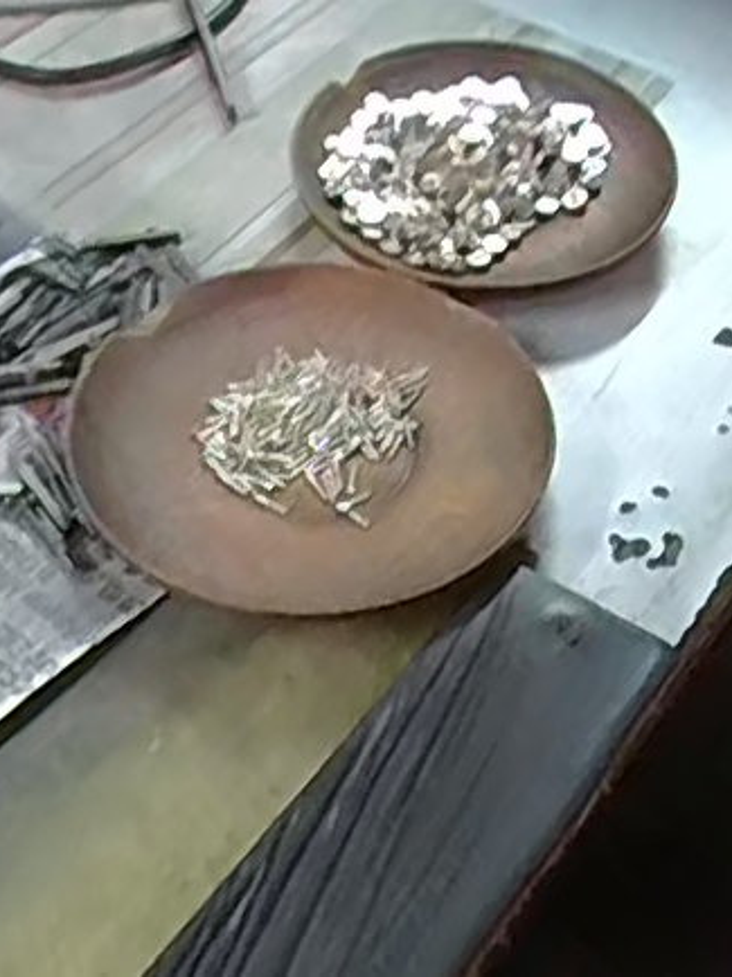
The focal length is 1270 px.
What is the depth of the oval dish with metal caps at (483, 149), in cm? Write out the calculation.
Opposite edges: (291, 164), (677, 164)
True size ≈ 12.0 cm
Size in the image = 677 − 291 = 386 px
Distance = focal length × true size ÷ size in the image = 1270 × 12.0 ÷ 386 = 39.5 cm
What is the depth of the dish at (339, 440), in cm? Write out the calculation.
Opposite edges: (65, 437), (554, 437)
True size ≈ 12.4 cm
Size in the image = 554 − 65 = 489 px
Distance = focal length × true size ÷ size in the image = 1270 × 12.4 ÷ 489 = 32.2 cm
